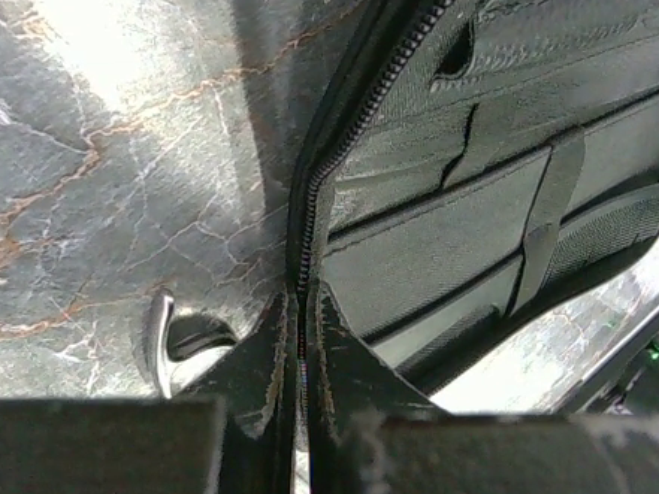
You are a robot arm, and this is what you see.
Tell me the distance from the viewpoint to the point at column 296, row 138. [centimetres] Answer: around 12.6 centimetres
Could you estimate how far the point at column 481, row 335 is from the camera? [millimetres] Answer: around 232 millimetres
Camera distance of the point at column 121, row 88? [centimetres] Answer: around 9.5 centimetres
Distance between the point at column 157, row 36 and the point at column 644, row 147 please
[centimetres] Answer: around 21.3 centimetres
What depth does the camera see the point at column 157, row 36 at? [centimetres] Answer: around 9.4 centimetres
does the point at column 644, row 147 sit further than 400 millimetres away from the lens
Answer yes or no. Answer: no
